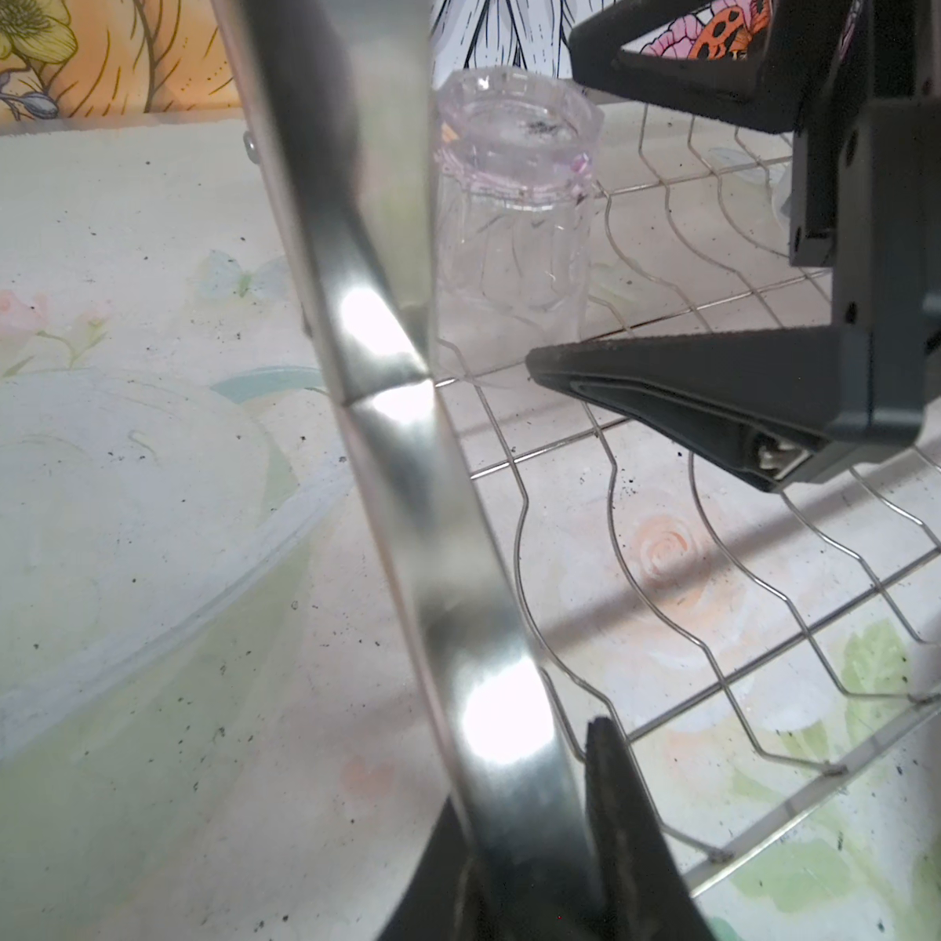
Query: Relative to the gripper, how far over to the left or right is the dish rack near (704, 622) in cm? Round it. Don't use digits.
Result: right: seven centimetres
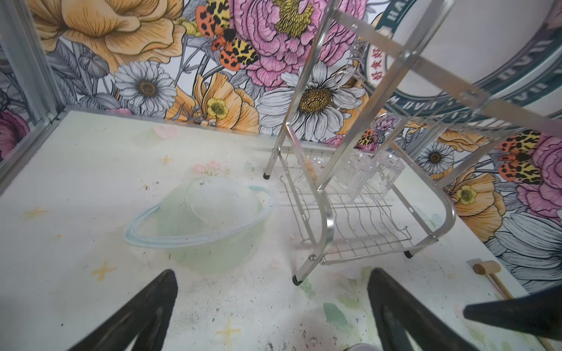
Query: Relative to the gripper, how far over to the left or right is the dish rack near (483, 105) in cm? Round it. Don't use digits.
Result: right: fifteen centimetres
